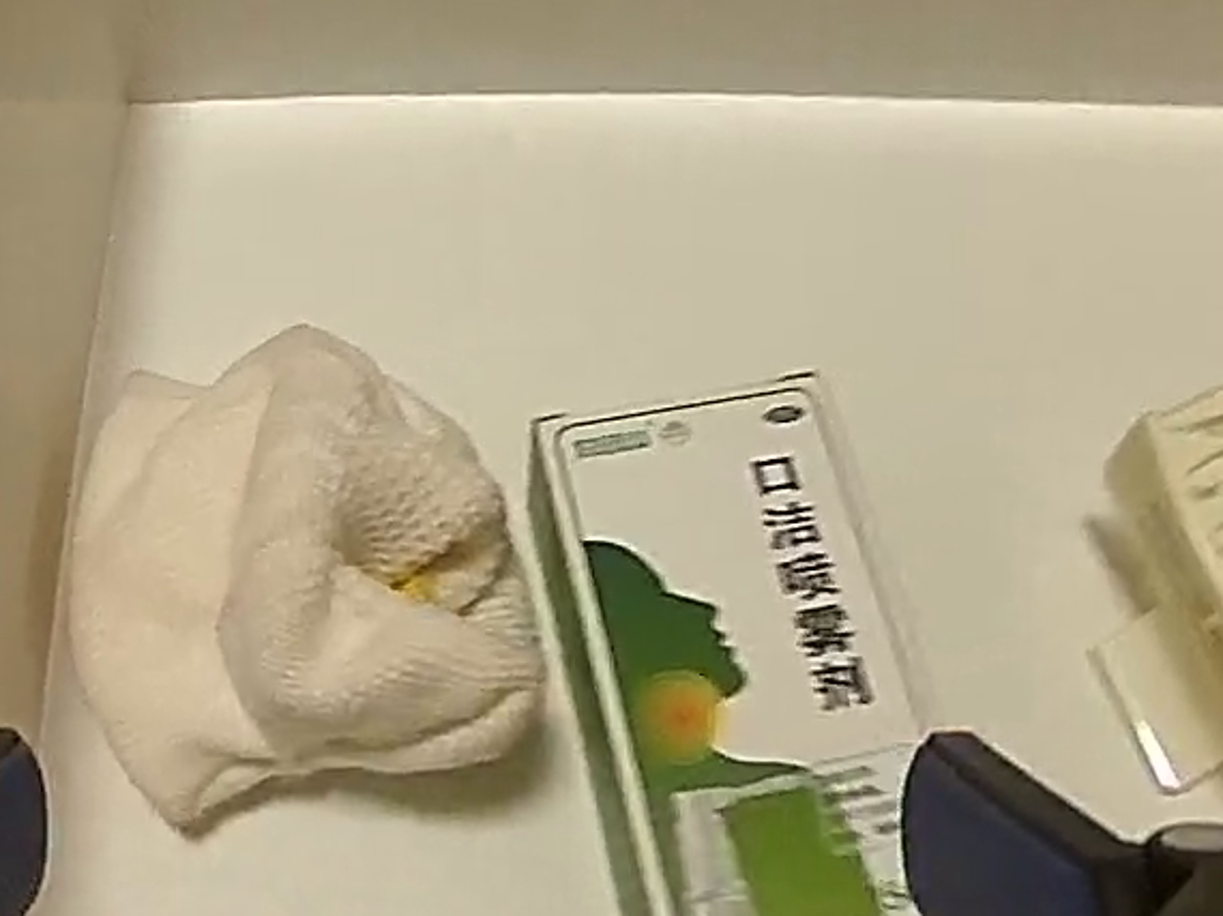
**Question:** How far does the white cloth at column 299, row 580 lie from the point of view of this shot, in mm?
**Answer:** 240 mm

**Question:** is the white cloth at column 299, row 580 thinner than 100 mm across
**Answer:** yes

**Question:** I need the actual distance from the green-and-white carton at column 739, row 687 to the white cloth at column 299, row 580, not the on-screen one. [mm]
**Answer:** 76 mm

**Question:** how far away is the green-and-white carton at column 739, row 687 from the camera in this shot
[mm]
**Answer:** 259 mm

